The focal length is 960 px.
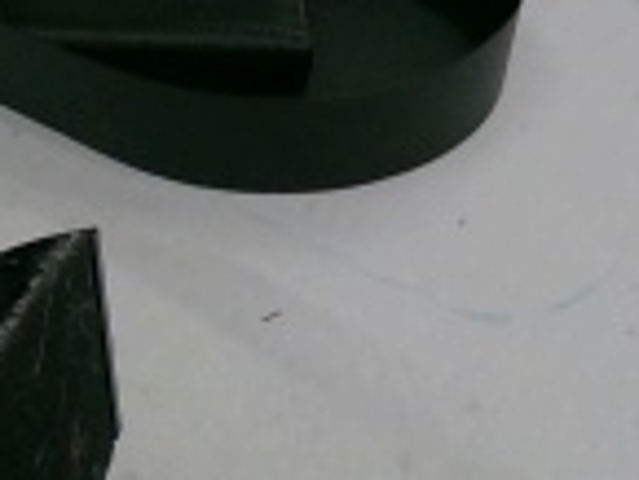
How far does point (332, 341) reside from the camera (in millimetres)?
221

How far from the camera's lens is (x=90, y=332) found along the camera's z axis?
0.370 feet

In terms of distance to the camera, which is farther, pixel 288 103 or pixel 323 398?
pixel 288 103

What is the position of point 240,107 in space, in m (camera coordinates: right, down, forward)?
(-0.019, -0.032, 0.243)

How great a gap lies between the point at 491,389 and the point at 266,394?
0.05 meters

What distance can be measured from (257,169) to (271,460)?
88 mm

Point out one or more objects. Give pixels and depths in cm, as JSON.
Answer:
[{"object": "tray", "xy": [385, 103], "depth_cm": 25.0}]

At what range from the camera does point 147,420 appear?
20.1 centimetres

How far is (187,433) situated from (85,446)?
9.3 centimetres

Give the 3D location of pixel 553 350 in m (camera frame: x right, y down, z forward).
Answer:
(0.055, 0.026, 0.222)

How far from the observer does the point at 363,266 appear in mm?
240

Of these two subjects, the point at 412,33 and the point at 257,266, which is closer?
the point at 257,266

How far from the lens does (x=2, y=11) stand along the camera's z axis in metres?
0.29

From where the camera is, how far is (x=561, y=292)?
0.24 metres

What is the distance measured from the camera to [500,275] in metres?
0.24

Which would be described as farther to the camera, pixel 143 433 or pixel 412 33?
pixel 412 33

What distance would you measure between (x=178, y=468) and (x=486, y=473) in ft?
0.21

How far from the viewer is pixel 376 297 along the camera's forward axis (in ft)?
0.76
